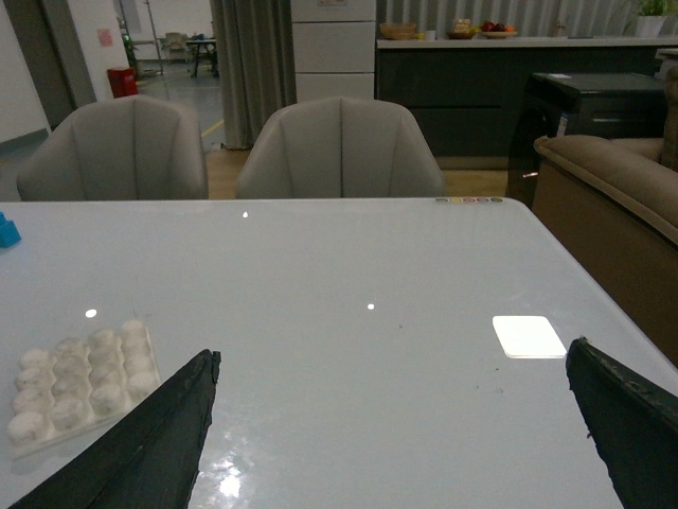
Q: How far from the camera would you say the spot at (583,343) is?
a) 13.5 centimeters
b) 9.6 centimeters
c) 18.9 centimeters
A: b) 9.6 centimeters
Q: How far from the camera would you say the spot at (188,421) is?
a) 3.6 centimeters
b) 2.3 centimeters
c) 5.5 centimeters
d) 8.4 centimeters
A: d) 8.4 centimeters
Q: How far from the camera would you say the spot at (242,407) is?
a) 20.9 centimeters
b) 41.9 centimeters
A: b) 41.9 centimeters
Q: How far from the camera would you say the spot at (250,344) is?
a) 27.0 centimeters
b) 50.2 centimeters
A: b) 50.2 centimeters
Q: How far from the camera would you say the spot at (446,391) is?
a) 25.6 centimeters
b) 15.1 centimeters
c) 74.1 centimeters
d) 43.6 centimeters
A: d) 43.6 centimeters
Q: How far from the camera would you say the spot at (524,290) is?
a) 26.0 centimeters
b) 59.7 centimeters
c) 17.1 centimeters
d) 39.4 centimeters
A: b) 59.7 centimeters
